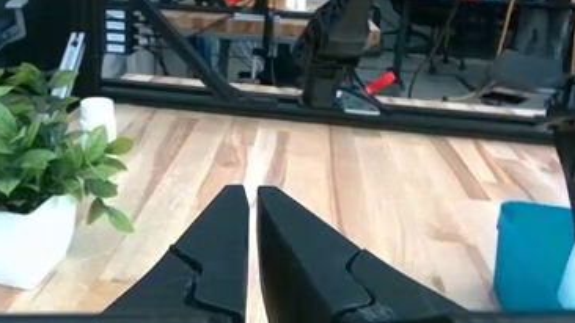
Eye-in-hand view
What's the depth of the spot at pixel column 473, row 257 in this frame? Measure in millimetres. 472 mm
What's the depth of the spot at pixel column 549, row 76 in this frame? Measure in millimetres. 311 mm
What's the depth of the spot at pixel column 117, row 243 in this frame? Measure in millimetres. 422 mm
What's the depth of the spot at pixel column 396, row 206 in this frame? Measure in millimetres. 547 mm
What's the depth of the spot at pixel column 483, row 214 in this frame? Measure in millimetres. 550 mm
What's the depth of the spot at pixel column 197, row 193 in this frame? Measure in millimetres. 523 mm
